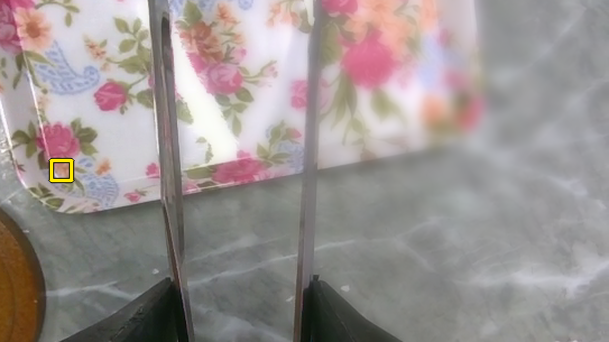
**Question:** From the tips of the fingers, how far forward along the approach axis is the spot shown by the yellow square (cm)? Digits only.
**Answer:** 6.5

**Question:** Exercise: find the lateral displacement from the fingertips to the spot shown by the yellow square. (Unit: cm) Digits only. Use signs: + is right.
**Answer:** -8.3

